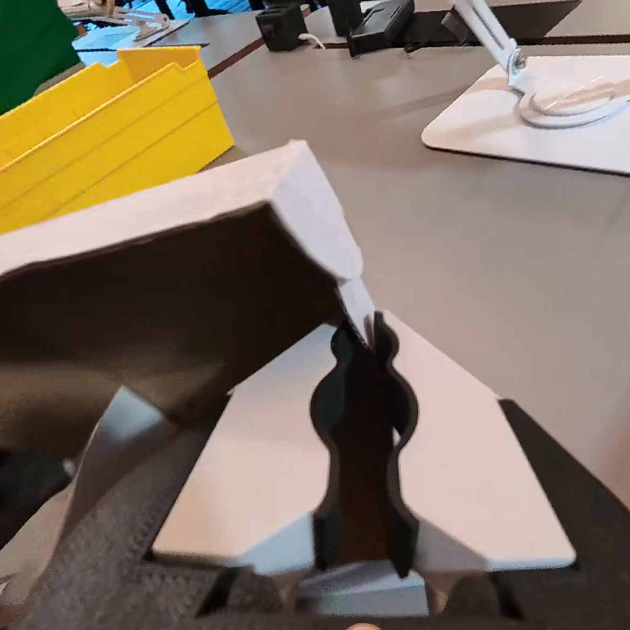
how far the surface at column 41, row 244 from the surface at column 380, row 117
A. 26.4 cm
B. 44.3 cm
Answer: B. 44.3 cm
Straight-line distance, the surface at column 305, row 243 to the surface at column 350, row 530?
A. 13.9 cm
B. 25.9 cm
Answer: A. 13.9 cm
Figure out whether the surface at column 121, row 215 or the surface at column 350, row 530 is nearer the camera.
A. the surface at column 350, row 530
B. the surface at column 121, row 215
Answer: B. the surface at column 121, row 215
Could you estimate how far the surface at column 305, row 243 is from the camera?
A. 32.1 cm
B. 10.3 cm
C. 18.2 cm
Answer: B. 10.3 cm
